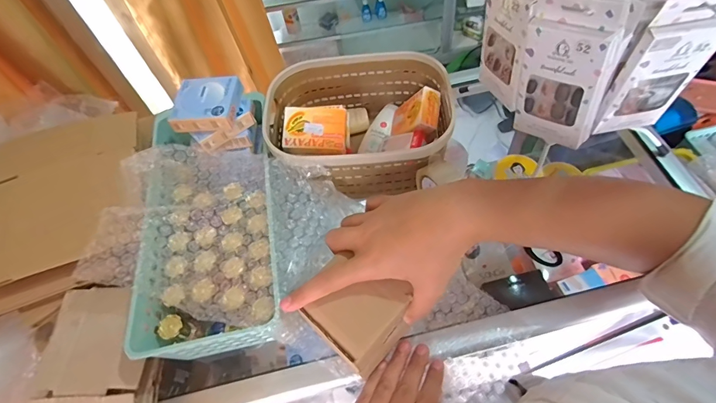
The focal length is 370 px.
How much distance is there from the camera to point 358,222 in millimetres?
353

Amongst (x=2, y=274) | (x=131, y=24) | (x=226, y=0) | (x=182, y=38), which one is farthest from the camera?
(x=226, y=0)

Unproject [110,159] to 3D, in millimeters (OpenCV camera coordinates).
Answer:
(-282, -48, 442)

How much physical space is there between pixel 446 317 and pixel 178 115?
0.354m

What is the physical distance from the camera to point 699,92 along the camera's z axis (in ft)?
2.399

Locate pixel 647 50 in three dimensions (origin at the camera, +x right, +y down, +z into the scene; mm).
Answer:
(239, -125, 298)

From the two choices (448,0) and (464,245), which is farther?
(448,0)

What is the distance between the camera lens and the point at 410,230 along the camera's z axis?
294 millimetres

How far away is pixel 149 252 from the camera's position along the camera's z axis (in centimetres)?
37.5

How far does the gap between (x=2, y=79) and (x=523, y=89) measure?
2.231 feet

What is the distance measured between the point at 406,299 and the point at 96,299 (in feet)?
1.040

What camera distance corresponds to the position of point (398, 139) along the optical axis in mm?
472

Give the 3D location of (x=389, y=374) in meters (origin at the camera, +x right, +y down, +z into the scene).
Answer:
(0.032, 0.167, 0.360)

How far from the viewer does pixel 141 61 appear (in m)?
0.943

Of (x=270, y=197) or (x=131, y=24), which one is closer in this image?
(x=270, y=197)

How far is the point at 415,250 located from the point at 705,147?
716mm

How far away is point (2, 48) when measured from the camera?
0.528 m

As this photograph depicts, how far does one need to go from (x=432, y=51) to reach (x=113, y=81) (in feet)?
5.518

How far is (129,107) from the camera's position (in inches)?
30.66

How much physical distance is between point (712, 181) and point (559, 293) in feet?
0.939

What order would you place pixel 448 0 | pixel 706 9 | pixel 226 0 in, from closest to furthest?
1. pixel 706 9
2. pixel 226 0
3. pixel 448 0

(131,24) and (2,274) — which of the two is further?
(131,24)

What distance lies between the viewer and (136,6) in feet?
2.866
